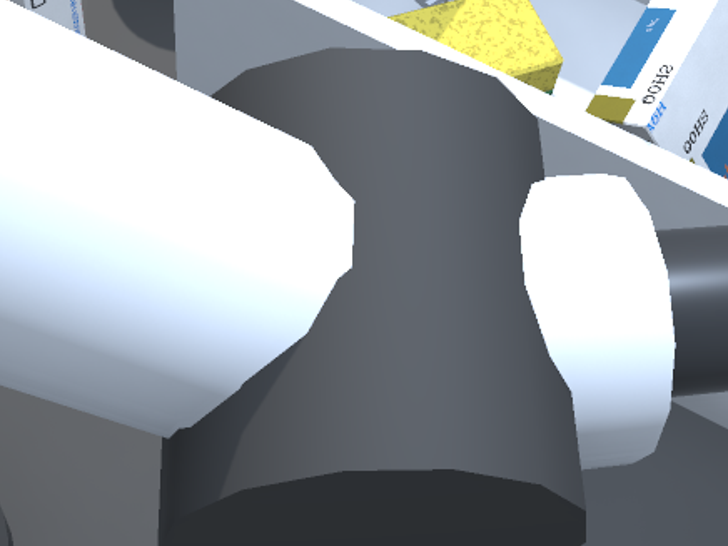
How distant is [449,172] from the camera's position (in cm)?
32.8

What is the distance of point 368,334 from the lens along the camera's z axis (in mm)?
301

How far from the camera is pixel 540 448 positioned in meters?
0.304

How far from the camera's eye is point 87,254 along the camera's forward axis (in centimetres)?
27.9

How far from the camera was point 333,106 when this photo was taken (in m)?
0.332

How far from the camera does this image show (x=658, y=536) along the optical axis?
26.24 inches

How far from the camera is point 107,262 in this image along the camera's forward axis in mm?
281

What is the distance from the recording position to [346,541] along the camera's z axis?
1.070 feet
